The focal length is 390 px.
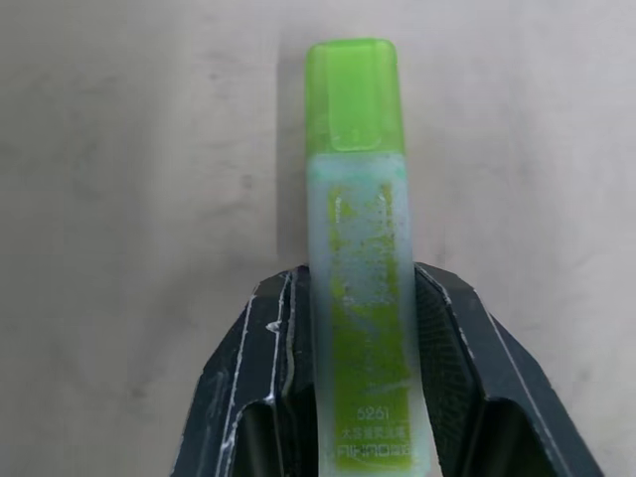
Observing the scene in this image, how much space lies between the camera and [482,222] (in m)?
0.11

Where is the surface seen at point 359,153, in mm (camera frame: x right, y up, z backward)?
(11, 20, -91)

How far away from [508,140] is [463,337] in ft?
0.25

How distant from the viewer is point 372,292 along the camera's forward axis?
3.37 inches

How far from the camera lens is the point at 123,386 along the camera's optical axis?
95 mm

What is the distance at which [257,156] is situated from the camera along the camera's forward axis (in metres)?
0.11

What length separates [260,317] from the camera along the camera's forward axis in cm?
7.0

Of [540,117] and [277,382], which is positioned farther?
[540,117]

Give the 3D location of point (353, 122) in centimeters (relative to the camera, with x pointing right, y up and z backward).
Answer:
(1.0, 2.7, -9.2)

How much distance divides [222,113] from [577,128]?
10.8 centimetres

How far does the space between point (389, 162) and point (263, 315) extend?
4.6 centimetres

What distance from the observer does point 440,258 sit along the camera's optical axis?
0.11m

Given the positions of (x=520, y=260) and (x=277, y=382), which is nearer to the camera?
(x=277, y=382)

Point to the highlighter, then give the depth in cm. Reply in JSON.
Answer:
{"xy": [358, 229], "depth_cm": 8.8}

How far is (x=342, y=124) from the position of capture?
92 millimetres

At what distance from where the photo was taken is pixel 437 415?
0.07m

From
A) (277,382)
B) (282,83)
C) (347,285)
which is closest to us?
(277,382)

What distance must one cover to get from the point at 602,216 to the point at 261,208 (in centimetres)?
9.9
